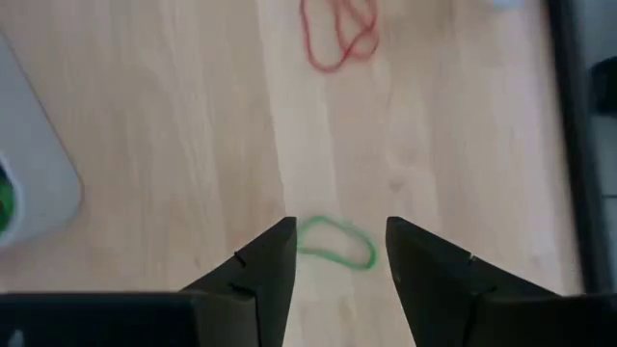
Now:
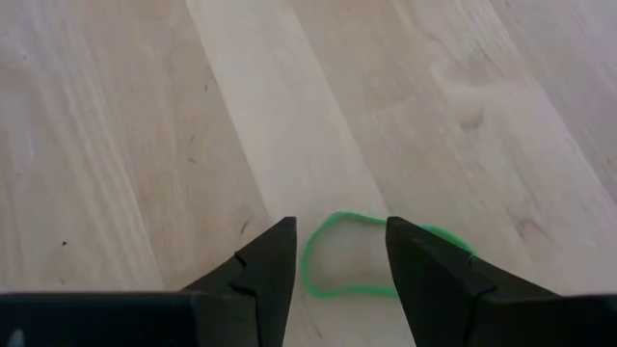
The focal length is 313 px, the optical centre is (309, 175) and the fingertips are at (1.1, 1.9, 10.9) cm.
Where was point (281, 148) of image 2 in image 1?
[299, 173]
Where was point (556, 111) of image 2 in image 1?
[437, 191]
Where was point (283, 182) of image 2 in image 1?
[296, 192]
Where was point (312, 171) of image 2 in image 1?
[312, 190]
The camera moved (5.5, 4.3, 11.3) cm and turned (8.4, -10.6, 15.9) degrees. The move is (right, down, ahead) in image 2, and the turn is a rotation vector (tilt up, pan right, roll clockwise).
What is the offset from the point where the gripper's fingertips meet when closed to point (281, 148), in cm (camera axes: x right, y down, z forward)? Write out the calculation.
In image 1: (299, 173)
Lens distortion: small
Without the rotation = (299, 173) rotated by (-8.4, 10.6, -15.9) degrees = (363, 214)
Shift in x = 363 − 281 = 82 px
Pixels from centre = 363 − 309 = 54 px
Depth = (focal length × move right − pixels from centre × move ahead) ÷ shift = (313 × 5.5 − 54 × 11.3) ÷ 82 = (1721.5 − 610.2) ÷ 82 = 1111.3 ÷ 82 = 13.6 cm
Right of the camera = (x − centre x) × depth ÷ focal length = (281 − 309) × 13.6 ÷ 313 = -1.2 cm
Down from the camera = (y − centre y) × depth ÷ focal length = (148 − 175) × 13.6 ÷ 313 = -1.2 cm
From the fingertips = (right, down, depth) − fingertips = (-1.2, -1.2, 13.6) − (1.1, 1.9, 10.9) = (-2.3, -3.1, 2.7) cm
If I closed now, would that point be between the fingertips? no
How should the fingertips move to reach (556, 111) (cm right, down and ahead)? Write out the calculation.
In image 1: (437, 191)
Lens distortion: small
Without the rotation = (437, 191) rotated by (-8.4, 10.6, -15.9) degrees = (518, 192)
Shift in y = 192 − 111 = 81 px
Pixels from centre = 192 − 175 = 17 px
Depth = (focal length × move down − pixels from centre × move ahead) ÷ shift = (313 × 4.3 − 17 × 11.3) ÷ 81 = (1345.9 − 192.1) ÷ 81 = 1153.8 ÷ 81 = 14.2 cm
Right of the camera = (x − centre x) × depth ÷ focal length = (556 − 309) × 14.2 ÷ 313 = 11.2 cm
Down from the camera = (y − centre y) × depth ÷ focal length = (111 − 175) × 14.2 ÷ 313 = -2.9 cm
From the fingertips = (right, down, depth) − fingertips = (11.2, -2.9, 14.2) − (1.1, 1.9, 10.9) = (10.1, -4.8, 3.3) cm
If I closed now, would that point be between the fingertips? no
